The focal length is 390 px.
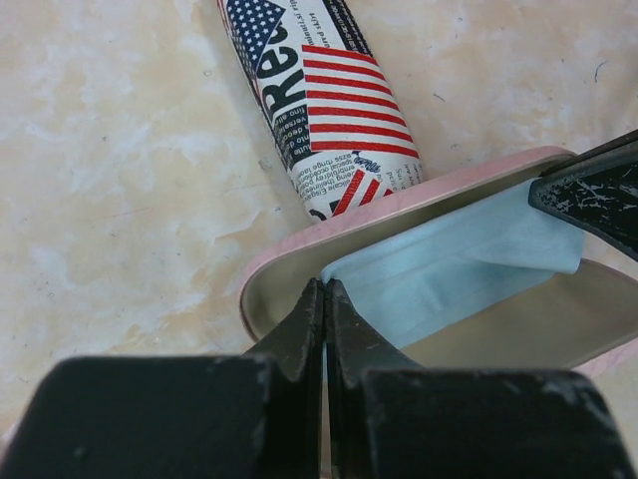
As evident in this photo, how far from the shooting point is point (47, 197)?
18.9 cm

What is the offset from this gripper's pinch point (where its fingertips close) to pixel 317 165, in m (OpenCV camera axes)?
(-0.004, -0.051, 0.016)

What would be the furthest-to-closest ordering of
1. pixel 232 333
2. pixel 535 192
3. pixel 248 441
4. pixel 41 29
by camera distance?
pixel 41 29 → pixel 232 333 → pixel 535 192 → pixel 248 441

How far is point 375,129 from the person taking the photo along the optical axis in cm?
17.3

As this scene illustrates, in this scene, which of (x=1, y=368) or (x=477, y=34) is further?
(x=477, y=34)

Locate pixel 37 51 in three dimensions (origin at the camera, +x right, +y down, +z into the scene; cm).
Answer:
(-15.3, -10.1, 20.6)

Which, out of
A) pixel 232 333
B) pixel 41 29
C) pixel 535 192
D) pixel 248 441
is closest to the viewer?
pixel 248 441

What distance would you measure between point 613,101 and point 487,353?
0.176m

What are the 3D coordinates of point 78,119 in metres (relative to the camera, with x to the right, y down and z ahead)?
(-0.127, -0.062, 0.199)

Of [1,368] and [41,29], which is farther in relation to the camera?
[41,29]

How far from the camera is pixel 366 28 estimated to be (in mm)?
225

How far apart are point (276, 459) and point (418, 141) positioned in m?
0.194

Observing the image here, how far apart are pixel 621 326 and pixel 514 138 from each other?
0.370 ft

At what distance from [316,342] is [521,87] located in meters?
0.210

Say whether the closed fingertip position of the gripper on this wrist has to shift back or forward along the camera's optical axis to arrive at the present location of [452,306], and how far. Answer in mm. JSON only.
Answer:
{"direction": "forward", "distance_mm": 25}

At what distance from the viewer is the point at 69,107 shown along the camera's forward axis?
7.88 inches

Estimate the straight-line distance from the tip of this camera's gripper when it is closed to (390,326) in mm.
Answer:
37

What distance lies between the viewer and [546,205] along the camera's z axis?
0.157 m

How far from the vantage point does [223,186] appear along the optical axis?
19.7 cm

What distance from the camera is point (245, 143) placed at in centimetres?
20.3

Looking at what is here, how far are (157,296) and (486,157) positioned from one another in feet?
0.607

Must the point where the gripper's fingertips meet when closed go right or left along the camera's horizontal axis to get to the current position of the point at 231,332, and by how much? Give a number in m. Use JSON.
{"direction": "left", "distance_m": 0.044}

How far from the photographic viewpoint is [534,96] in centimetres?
22.3

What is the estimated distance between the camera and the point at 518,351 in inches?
6.28

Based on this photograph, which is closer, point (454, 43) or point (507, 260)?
point (507, 260)

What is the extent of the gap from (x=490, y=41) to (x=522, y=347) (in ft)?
0.583

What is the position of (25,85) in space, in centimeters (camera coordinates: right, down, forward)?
(-15.6, -8.1, 20.1)
